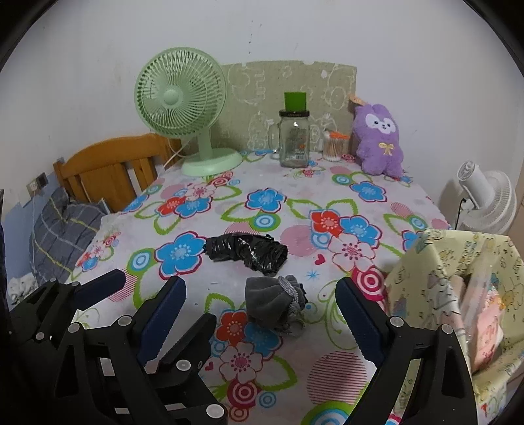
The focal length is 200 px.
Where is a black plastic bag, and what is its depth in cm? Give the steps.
Position in the image: (262, 254)
Edge pixels: (208, 238), (285, 260)
Size in pixels = sqrt((285 - 208)**2 + (260 - 238)**2) = 80 px
Real size ~ 9.9 cm
Depth = focal length * real size / size in pixels = 200 * 9.9 / 80 = 24.8 cm
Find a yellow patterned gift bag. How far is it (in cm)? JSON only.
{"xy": [421, 296], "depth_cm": 11.6}
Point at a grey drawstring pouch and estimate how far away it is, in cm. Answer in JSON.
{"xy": [275, 301], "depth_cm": 16.8}
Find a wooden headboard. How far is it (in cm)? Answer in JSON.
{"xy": [95, 173], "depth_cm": 69.1}
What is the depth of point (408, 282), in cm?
14.2
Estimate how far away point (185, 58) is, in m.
0.273
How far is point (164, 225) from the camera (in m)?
0.330
